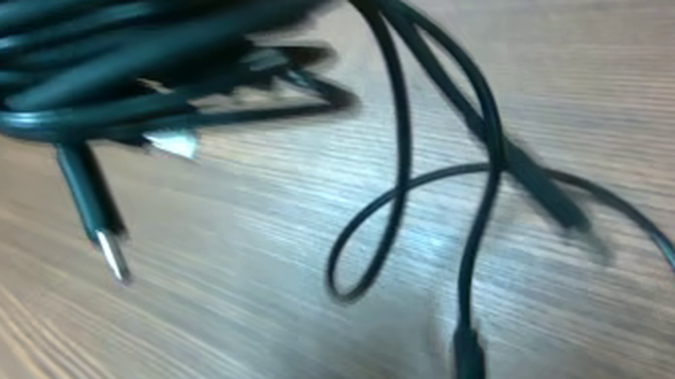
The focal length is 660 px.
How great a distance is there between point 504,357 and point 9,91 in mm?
176

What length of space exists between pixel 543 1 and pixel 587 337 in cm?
14.5

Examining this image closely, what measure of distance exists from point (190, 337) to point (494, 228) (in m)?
0.14

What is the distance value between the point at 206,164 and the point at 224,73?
0.842 feet

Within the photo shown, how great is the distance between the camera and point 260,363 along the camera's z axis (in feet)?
0.88

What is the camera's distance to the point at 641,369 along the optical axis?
0.20 metres

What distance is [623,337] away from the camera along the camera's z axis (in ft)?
0.68

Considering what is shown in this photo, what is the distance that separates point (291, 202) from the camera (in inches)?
11.98

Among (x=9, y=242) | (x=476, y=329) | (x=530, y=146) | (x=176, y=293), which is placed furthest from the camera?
(x=9, y=242)

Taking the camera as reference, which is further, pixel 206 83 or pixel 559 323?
pixel 559 323

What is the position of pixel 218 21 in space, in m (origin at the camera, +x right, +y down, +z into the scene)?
(-0.018, -0.025, 0.097)

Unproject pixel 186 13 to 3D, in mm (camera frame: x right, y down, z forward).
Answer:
(-23, -27, 98)

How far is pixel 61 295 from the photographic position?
14.37 inches

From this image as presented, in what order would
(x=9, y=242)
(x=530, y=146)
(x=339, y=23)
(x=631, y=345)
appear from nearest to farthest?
(x=631, y=345) < (x=530, y=146) < (x=339, y=23) < (x=9, y=242)

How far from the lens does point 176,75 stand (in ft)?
0.33

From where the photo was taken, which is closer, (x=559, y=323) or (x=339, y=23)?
(x=559, y=323)

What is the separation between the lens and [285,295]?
279 millimetres

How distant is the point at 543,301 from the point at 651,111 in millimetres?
76

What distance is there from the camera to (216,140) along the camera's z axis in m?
0.36

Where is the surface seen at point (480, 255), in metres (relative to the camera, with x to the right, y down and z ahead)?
(0.051, 0.024, 0.243)

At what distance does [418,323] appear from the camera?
24.2 centimetres

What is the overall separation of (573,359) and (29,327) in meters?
0.30
